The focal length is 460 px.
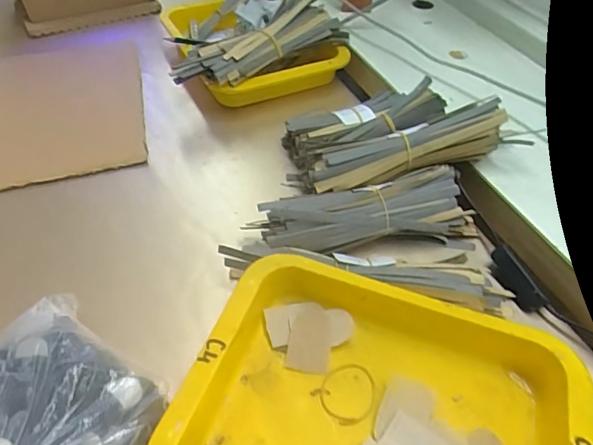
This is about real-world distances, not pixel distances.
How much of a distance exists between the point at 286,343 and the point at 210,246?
0.124m

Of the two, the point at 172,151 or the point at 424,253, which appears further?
the point at 172,151

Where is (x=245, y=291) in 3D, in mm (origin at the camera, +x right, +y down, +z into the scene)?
(-39, 53, 354)

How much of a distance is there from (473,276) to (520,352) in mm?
69

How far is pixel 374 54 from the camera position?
2.079 ft

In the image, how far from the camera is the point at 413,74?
2.115ft

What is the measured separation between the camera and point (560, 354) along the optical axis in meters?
0.323

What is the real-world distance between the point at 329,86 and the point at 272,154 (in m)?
0.150

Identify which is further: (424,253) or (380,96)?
(380,96)

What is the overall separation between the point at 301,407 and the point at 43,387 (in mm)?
172

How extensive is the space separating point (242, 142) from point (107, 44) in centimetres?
31.6

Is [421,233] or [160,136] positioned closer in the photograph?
[421,233]

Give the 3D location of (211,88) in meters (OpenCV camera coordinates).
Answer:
(-0.102, -0.161, 0.555)

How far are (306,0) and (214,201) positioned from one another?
291mm

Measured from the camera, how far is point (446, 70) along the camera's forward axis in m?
0.622

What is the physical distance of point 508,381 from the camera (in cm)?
35.1

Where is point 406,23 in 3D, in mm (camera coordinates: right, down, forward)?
(160, -289, 670)

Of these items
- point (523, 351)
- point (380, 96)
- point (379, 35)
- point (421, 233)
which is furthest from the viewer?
point (379, 35)

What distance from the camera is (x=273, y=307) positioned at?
0.379m

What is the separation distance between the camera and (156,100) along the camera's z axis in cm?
60.1

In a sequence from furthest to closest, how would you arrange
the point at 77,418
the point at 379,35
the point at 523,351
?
the point at 379,35 → the point at 523,351 → the point at 77,418

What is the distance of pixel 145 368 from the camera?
1.109 ft

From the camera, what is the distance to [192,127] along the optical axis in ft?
1.818
